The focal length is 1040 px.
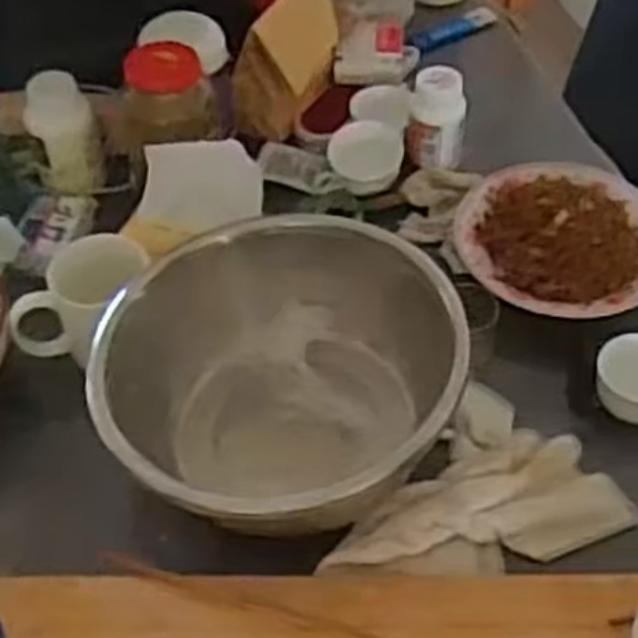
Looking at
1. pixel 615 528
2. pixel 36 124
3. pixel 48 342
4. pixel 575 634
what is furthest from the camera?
pixel 36 124

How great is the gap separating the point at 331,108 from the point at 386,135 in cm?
11.3

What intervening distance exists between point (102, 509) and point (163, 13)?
453mm

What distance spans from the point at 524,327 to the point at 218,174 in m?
0.285

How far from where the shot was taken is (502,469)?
756 mm

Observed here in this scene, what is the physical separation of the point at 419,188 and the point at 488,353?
18.6cm

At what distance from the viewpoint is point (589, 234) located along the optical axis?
0.874m

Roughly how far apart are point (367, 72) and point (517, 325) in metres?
0.355

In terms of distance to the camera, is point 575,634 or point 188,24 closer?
point 575,634

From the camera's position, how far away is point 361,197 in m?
0.984

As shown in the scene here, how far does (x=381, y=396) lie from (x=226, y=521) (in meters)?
0.177

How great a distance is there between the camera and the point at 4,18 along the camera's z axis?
98.0cm

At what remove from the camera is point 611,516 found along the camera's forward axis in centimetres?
74.8

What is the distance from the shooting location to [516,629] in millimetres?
677

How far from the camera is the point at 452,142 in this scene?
97.9 centimetres

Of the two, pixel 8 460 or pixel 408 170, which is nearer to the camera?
pixel 8 460

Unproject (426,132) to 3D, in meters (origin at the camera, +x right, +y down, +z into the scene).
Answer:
(0.101, -0.175, 0.976)

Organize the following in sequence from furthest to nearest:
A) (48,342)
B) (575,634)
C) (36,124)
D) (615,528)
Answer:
(36,124), (48,342), (615,528), (575,634)

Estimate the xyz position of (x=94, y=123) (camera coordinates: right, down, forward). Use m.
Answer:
(-0.212, -0.185, 1.000)

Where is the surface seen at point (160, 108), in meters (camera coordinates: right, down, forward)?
(-0.133, -0.178, 0.889)

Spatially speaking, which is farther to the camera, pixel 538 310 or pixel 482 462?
pixel 538 310

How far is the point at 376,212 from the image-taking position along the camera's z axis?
97.6cm

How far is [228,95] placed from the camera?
102.4 centimetres
